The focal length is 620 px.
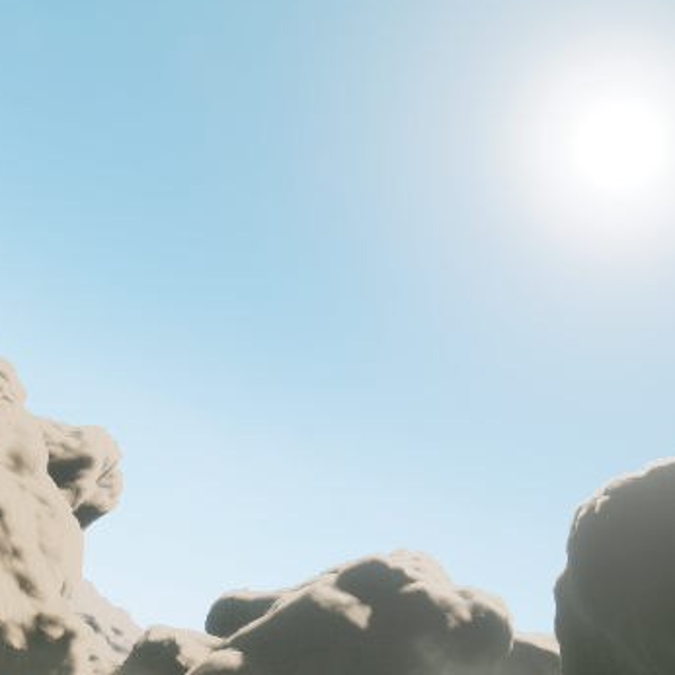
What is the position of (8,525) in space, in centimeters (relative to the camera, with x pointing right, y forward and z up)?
(-4190, 7456, -2406)

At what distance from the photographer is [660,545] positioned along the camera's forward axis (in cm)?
5031

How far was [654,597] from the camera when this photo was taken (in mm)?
49858

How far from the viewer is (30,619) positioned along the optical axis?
227 feet

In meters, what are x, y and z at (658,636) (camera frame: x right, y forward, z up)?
(24.46, 49.75, -23.36)

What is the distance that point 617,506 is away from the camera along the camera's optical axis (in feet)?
178

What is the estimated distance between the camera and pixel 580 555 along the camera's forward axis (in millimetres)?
55336

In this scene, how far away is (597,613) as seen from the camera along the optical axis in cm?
5535

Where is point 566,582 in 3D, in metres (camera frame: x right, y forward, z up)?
(21.81, 61.79, -23.99)

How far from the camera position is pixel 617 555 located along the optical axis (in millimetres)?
52831

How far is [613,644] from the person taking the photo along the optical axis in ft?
180

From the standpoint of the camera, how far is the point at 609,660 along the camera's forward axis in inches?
2174
